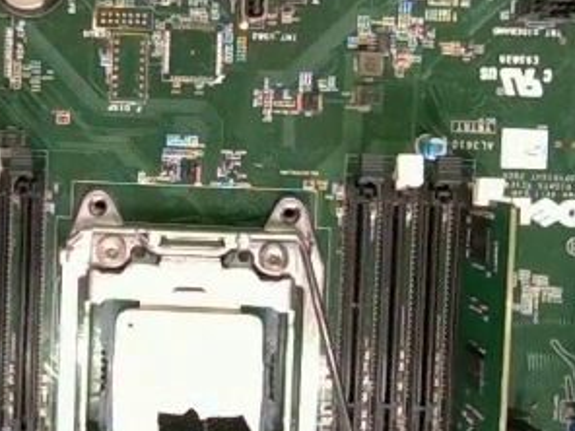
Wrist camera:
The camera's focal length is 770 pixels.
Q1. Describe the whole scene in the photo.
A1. A green computer circuit board is seen from above, with a silver metal processor socket frame in the lower left and center. Dark memory slots stand on both sides of it, and a green memory module sits on the right. Small electronic components and white printed markings are scattered across the board.

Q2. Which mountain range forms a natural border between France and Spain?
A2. The Pyrenees form a natural border between France and Spain.

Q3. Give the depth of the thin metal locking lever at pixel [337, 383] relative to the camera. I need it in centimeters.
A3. I'd say 23.1 cm.

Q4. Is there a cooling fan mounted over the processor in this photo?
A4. No, there isn't.

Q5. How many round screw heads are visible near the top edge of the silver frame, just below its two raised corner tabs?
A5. Two.

